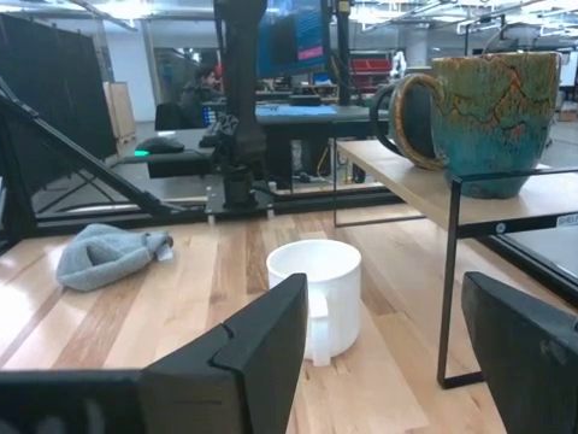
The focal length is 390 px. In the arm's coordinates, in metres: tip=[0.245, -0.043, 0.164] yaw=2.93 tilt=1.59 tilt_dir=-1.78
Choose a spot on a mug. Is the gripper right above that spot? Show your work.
Mug: at (493, 89)
Where the gripper would land: below the image
Gap right in the image ~ 0.093 m
Gap up in the image ~ 0.208 m
Image right, in the arm's axes = (cos(yaw), sin(yaw)) = (cos(2.93), sin(2.93)) = (-0.978, 0.210)
Image up, in the arm's axes = (-sin(yaw), cos(yaw)) = (-0.210, -0.978)
Move = gap right * image right + gap up * image up = 0.093 * (-0.978, 0.210) + 0.208 * (-0.210, -0.978) = (-0.135, -0.184) m
New position = tip + move = (0.245, -0.043) + (-0.135, -0.184) = (0.110, -0.227) m
Length of the move = sqrt((-0.135)**2 + (-0.184)**2) = 0.228 m
Lined up (within 0.02 m)? 0.228 >= 0.02, so no
